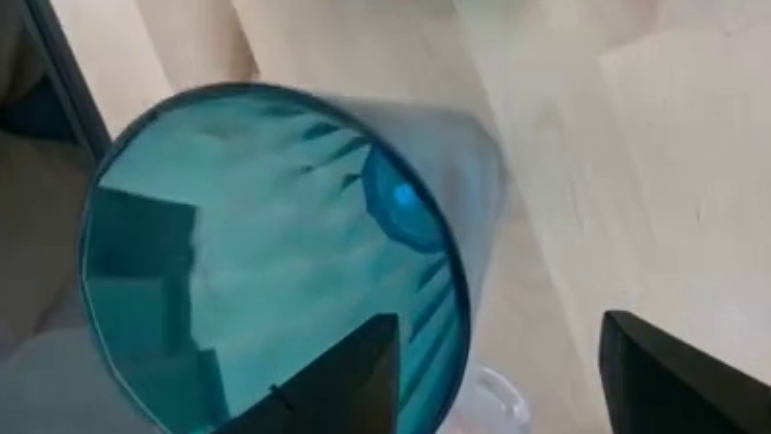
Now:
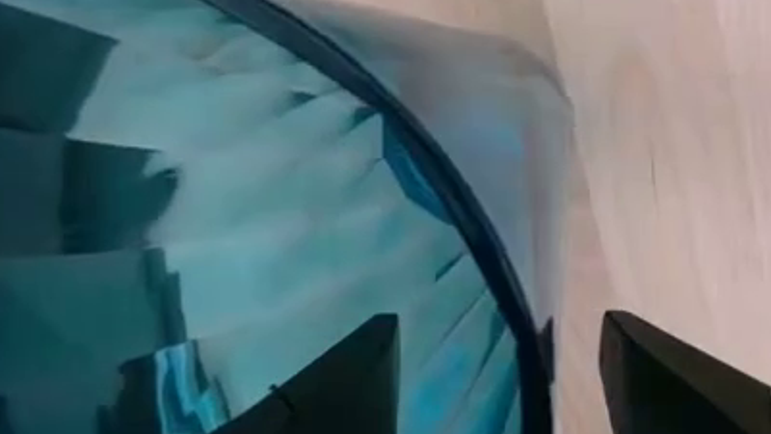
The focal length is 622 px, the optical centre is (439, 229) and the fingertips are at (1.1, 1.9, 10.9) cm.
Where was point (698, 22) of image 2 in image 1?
[591, 86]
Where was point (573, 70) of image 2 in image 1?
[506, 128]
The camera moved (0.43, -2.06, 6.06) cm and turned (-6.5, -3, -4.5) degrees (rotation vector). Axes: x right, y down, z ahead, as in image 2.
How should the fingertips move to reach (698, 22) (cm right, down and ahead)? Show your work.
In image 1: (591, 86)
Lens distortion: small
Without the rotation = (591, 86) rotated by (6.5, 3, 4.5) degrees = (646, 21)
Parallax in x = 646 - 698 = -52 px
Pixels from centre = 646 - 439 = 207 px
Depth = (focal length × move right - pixels from centre × move ahead) / parallax = (622 × 0.43 - 207 × 6.06) / (-52) = (267.46 - 1254.42) / (-52) = -986.96 / (-52) = 19.0 cm
Right of the camera ≈ 8.0 cm
Down from the camera ≈ -6.4 cm
Offset = (right, down, depth) - fingertips = (8.0, -6.4, 19.0) - (1.1, 1.9, 10.9) = (6.9, -8.3, 8.1) cm
Between the fingers? no
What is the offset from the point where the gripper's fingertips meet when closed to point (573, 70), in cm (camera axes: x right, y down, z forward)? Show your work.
In image 1: (506, 128)
Lens distortion: small
Without the rotation = (506, 128) rotated by (6.5, 3, 4.5) degrees = (552, 60)
Parallax in x = 552 - 573 = -21 px
Pixels from centre = 552 - 439 = 113 px
Depth = (focal length × move right - pixels from centre × move ahead) / parallax = (622 × 0.43 - 113 × 6.06) / (-21) = (267.46 - 684.78) / (-21) = -417.32 / (-21) = 19.9 cm
Right of the camera = (x - centre x) × depth / focal length = (573 - 439) × 19.9 / 622 = 4.3 cm
Down from the camera = (y - centre y) × depth / focal length = (70 - 229) × 19.9 / 622 = -5.1 cm
Offset = (right, down, depth) - fingertips = (4.3, -5.1, 19.9) - (1.1, 1.9, 10.9) = (3.2, -7.0, 9.0) cm
Between the fingers? no
